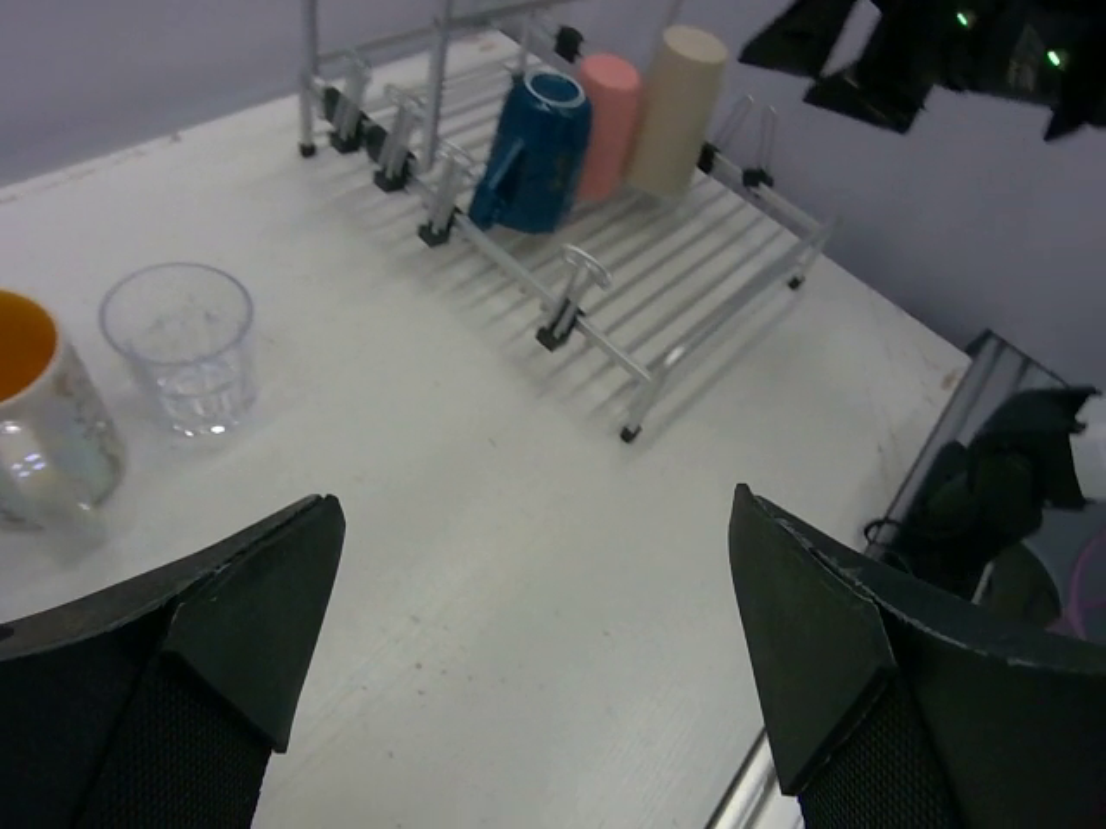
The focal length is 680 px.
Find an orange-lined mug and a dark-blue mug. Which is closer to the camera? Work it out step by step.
Orange-lined mug: pixel (59, 439), depth ≈ 35.3 cm
Dark-blue mug: pixel (524, 194), depth ≈ 54.7 cm
Depths: 35.3 < 54.7
Answer: orange-lined mug
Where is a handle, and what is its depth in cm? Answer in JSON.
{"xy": [56, 501], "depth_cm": 32.6}
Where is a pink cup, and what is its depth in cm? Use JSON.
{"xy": [609, 78], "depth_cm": 55.6}
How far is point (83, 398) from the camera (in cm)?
36.3
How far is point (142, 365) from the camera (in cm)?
38.3
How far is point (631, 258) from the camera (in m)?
0.668
